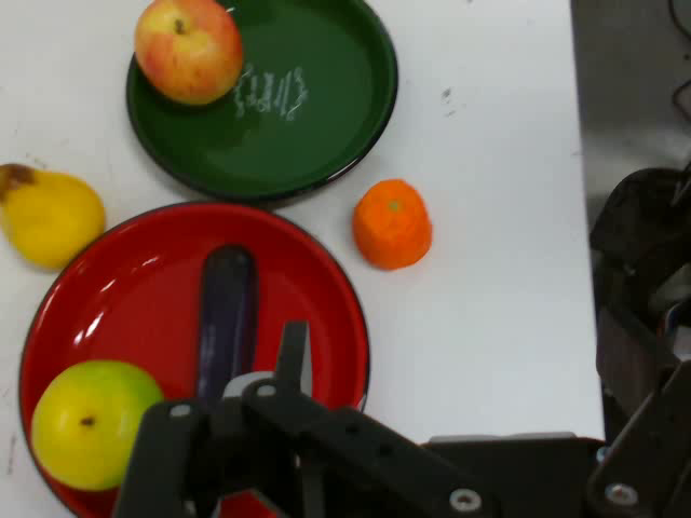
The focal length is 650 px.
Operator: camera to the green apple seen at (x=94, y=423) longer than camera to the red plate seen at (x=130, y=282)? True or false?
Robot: false
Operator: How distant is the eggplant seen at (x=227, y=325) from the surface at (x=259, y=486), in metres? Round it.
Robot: 0.31 metres
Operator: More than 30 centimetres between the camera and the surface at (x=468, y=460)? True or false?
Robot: false
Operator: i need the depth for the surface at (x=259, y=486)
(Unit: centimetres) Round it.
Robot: 13 centimetres
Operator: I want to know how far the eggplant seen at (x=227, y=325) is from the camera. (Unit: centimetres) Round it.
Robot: 44 centimetres
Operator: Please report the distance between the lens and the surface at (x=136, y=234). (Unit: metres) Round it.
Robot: 0.48 metres
